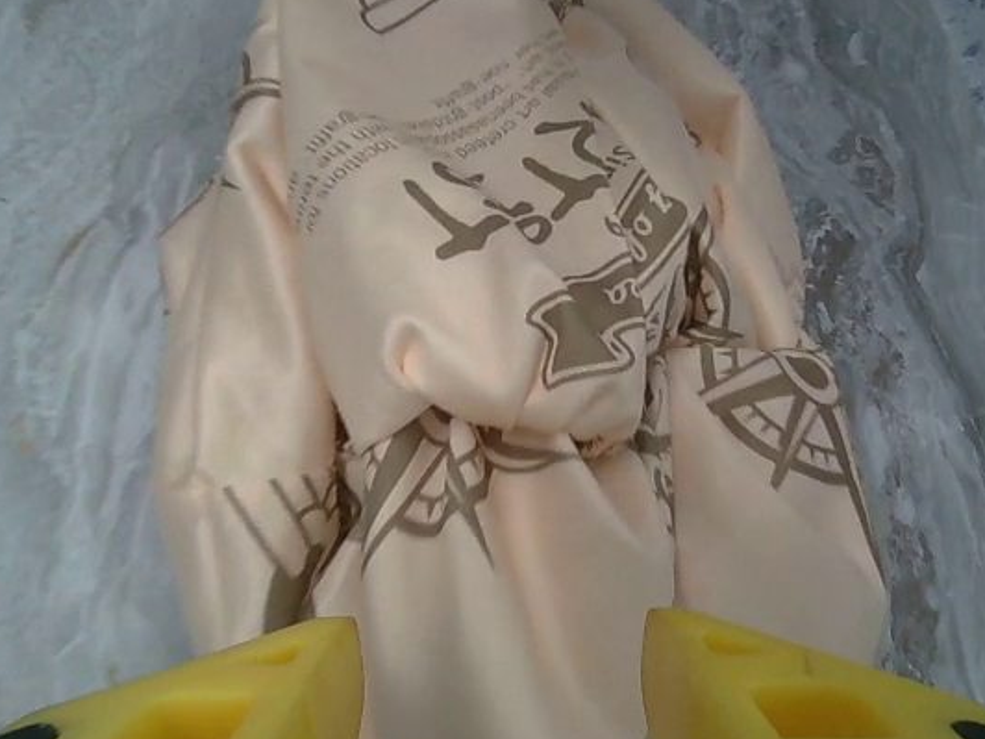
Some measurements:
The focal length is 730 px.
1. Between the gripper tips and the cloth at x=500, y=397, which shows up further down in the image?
The gripper tips are further down in the image.
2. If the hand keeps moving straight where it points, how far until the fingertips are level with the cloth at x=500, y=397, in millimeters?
About 66 millimeters along the axis.
